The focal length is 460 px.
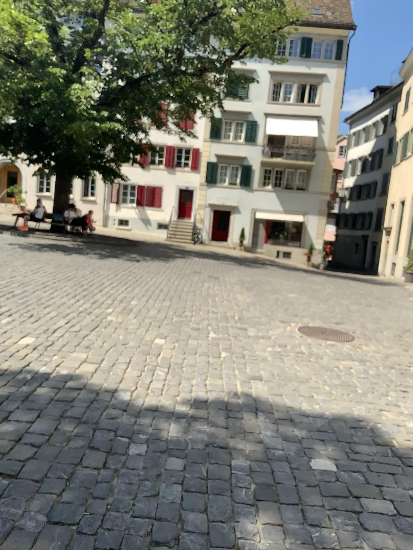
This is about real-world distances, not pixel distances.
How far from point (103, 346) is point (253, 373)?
1.57 metres

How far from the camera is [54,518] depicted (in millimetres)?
2207

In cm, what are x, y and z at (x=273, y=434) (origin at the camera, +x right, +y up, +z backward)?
(47, -115, -332)

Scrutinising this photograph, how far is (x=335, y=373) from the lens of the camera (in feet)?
15.4

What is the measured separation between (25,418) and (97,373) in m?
0.98

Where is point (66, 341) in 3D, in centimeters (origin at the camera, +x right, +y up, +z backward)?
(-144, -70, -476)

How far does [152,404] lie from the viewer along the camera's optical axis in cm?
360

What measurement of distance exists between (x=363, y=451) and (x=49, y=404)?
88.5 inches

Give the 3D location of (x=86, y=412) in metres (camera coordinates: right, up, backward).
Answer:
(-0.87, -0.99, -3.31)

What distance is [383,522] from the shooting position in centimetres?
245

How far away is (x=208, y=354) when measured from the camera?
4.90m

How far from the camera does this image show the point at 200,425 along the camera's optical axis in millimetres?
3328

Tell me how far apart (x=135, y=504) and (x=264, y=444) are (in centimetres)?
108

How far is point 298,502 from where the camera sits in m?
2.56

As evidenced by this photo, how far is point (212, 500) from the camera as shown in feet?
8.13

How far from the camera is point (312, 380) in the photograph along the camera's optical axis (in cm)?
447
